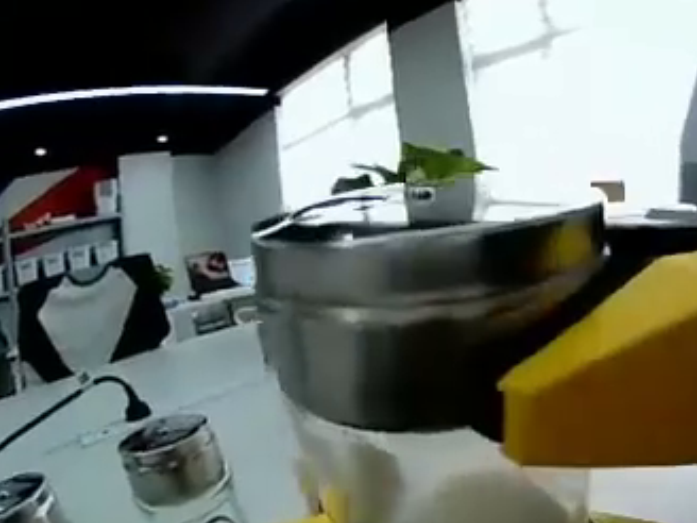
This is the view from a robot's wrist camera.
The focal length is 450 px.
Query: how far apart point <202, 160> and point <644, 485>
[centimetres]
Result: I'd say 576.2 centimetres.
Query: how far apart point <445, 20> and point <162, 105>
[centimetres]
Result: I'd say 327.7 centimetres.
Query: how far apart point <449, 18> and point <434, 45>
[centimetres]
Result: I'd say 22.3 centimetres.
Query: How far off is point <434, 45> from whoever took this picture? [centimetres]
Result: Estimated at 278.5 centimetres.
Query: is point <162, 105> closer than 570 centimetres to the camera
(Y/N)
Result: Y
